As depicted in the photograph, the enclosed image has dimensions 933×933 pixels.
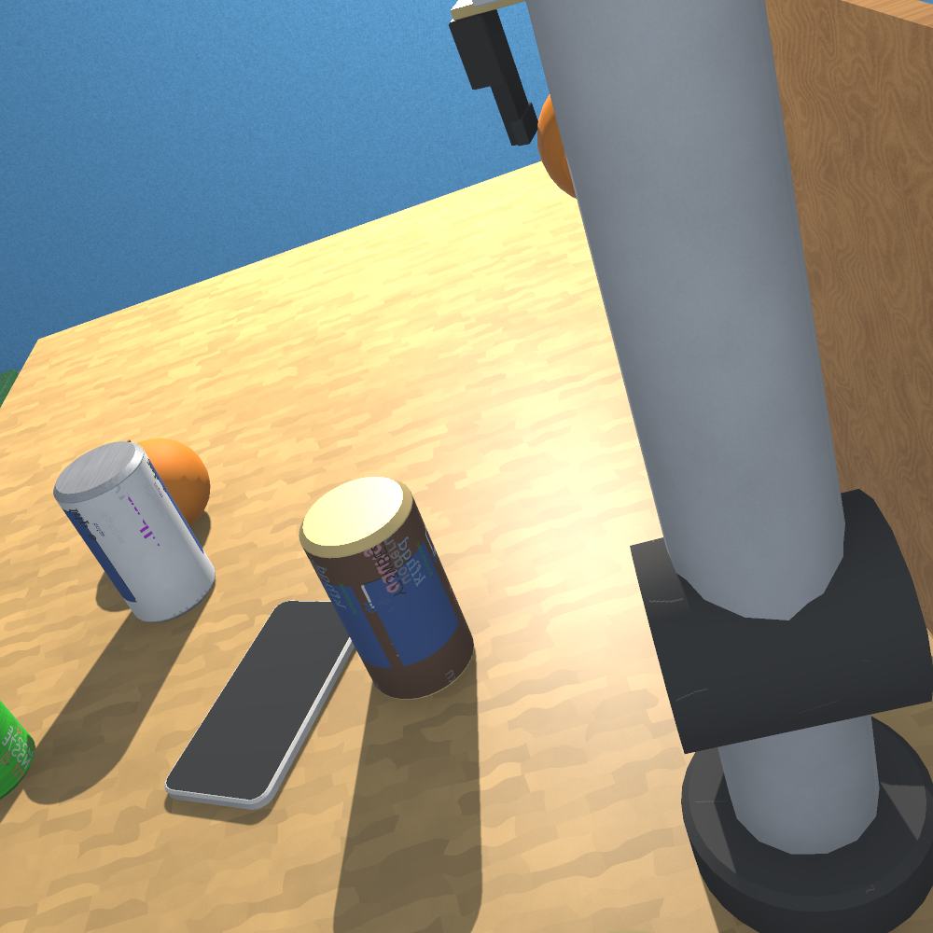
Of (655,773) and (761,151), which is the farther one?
(655,773)

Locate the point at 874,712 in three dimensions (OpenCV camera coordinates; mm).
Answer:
(141, 85, 340)

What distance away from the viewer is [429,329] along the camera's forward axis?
97.7cm

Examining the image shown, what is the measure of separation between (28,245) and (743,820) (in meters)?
3.719

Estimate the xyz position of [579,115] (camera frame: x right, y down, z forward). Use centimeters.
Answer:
(3.0, -9.4, 26.4)

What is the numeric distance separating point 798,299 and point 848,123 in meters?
0.413

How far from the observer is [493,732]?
1.780 feet

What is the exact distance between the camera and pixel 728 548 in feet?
1.038

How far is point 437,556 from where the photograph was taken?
55.9cm

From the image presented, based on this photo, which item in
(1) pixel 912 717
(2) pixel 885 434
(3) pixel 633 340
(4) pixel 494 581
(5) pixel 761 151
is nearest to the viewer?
(5) pixel 761 151

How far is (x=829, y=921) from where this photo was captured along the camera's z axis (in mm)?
385

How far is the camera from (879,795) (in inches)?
16.06

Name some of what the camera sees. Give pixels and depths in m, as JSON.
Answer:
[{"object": "phone", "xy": [264, 709], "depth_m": 0.600}]

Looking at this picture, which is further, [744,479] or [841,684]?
[841,684]

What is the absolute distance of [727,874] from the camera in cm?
40.3

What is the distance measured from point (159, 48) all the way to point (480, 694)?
3.049m

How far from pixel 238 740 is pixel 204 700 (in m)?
0.062

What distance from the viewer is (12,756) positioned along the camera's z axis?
61.6 cm
